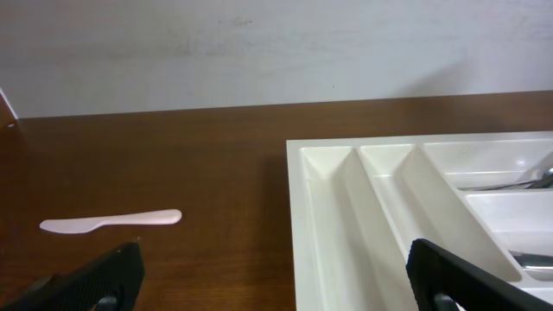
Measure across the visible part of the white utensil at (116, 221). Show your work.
True span ≈ 17.0 cm
Edge pixels: (42, 228), (180, 216)
Span in the image = √((180 − 42)² + (228 − 216)²) = 139 px
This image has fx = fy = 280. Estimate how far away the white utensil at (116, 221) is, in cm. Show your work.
Distance = focal length × true span / span in the image = 280 × 17.0 / 139 = 34.2 cm
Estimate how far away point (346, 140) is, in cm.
37.6
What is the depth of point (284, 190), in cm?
37.7
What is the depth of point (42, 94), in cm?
58.2
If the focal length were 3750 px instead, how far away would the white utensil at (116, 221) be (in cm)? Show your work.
Distance = focal length × true span / span in the image = 3750 × 17.0 / 139 = 458.6 cm
